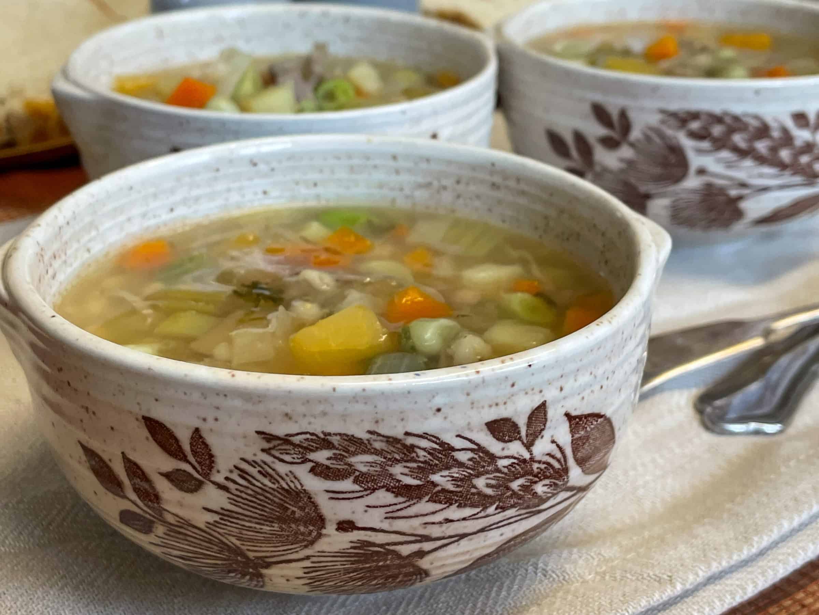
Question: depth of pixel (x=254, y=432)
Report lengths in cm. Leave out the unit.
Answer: 20.4

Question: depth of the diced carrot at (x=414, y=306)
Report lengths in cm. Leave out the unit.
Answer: 26.1

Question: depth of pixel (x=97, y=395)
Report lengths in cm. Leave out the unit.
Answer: 21.1

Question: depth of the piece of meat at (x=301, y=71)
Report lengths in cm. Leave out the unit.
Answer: 40.2

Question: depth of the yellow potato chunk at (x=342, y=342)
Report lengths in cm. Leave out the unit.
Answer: 24.0

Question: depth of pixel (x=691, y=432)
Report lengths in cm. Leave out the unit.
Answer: 29.9

